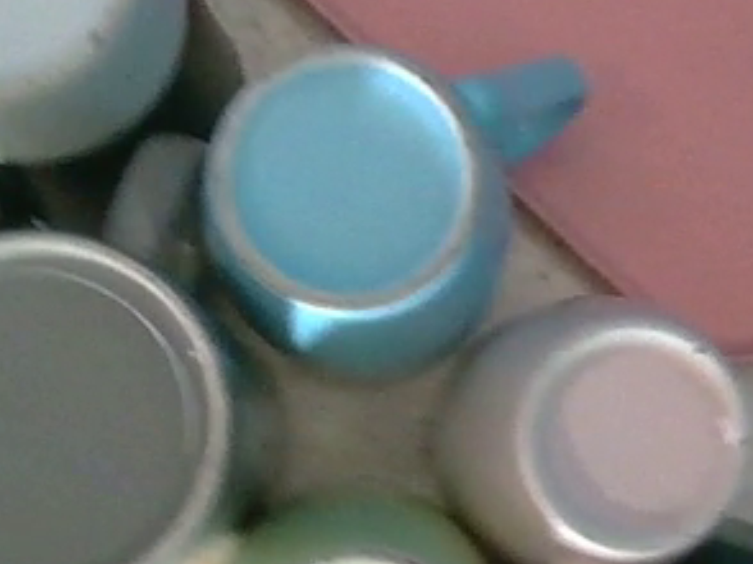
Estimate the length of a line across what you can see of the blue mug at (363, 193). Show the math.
Actual span ≈ 7.0 cm
Edge pixels: (292, 353), (420, 70)
Span in pixels = √((420 - 292)² + (353 - 70)²) = 311 px
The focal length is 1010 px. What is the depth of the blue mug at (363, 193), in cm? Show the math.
Depth = focal length · actual span / span in pixels = 1010 · 7.0 / 311 = 22.7 cm
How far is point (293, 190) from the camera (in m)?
0.21
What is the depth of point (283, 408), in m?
0.31
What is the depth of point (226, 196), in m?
0.21
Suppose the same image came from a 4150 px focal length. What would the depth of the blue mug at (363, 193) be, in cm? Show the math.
Depth = focal length · actual span / span in pixels = 4150 · 7.0 / 311 = 93.4 cm
